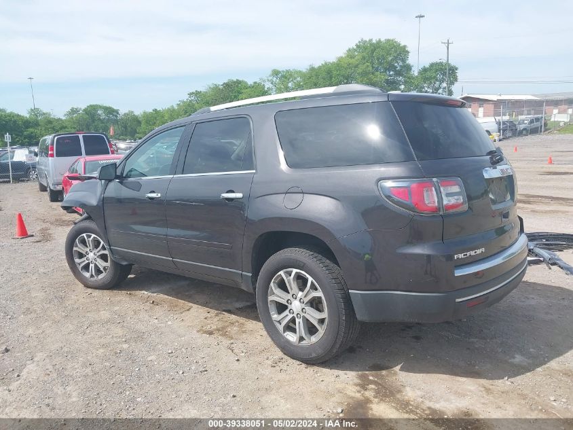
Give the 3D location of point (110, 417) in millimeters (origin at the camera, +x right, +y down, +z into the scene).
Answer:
(-1108, 1272, 2972)

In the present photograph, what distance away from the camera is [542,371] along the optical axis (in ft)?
10.9

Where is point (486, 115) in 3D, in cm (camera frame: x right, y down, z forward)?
(2741, -1369, 6483)

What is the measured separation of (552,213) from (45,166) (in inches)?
560

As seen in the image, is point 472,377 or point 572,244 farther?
point 572,244

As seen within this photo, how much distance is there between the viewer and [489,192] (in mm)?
3308

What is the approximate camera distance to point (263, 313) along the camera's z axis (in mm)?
3748

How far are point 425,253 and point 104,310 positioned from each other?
3.40m

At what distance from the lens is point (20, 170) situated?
22725 millimetres

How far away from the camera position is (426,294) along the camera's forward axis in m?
3.01

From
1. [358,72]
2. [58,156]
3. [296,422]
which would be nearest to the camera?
[296,422]

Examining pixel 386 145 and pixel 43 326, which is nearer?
pixel 386 145

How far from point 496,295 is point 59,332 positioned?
3.70 m

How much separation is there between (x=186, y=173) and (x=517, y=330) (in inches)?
126

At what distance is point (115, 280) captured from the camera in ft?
17.7

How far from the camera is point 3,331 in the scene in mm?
4357

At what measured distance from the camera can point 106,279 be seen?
5.39 metres

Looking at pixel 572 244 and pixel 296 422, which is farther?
pixel 572 244

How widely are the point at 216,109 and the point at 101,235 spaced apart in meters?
2.04

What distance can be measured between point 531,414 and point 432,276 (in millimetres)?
990

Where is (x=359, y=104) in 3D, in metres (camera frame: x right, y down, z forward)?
(0.52, -0.78, 3.34)

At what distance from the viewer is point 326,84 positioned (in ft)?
227

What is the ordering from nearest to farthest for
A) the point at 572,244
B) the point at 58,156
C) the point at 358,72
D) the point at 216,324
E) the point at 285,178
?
the point at 285,178 → the point at 216,324 → the point at 572,244 → the point at 58,156 → the point at 358,72
